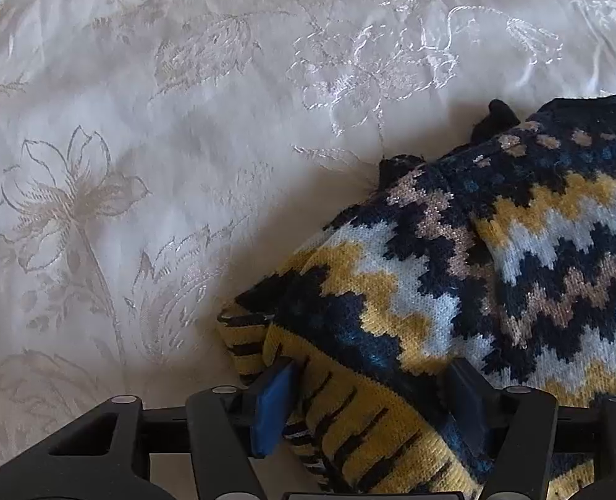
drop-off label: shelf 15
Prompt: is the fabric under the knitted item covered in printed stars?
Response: No, it has a floral pattern, not stars.

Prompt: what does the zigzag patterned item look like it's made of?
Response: Knitted yarn

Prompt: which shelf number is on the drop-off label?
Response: The label says shelf 15.

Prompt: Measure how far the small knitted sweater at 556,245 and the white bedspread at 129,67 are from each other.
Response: Approximately 0.214 m.

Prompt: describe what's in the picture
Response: A two-fingered gripper is over a navy, yellow, pale grey and pink zigzag knit lying on a pale floral fabric.

